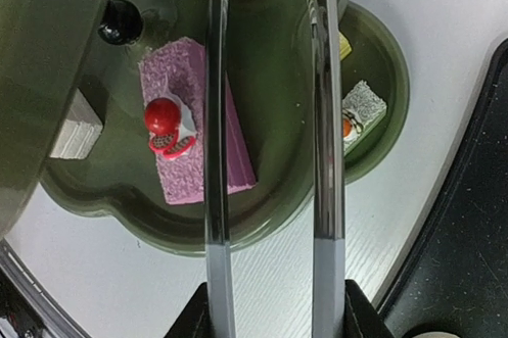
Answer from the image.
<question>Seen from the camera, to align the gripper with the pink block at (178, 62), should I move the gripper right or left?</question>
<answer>left</answer>
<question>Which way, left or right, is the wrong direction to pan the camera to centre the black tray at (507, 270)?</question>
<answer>left</answer>
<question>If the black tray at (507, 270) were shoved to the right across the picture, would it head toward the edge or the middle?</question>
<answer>the edge</answer>
